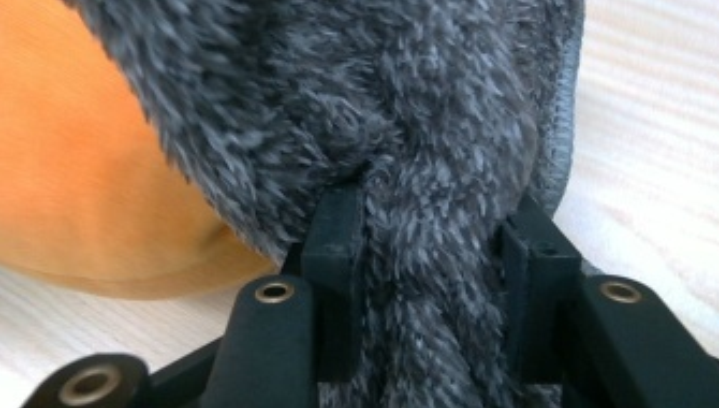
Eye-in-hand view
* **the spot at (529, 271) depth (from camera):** 0.07 meters.
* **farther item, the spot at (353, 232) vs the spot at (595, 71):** The spot at (595, 71).
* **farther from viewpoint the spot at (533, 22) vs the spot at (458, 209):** The spot at (533, 22).
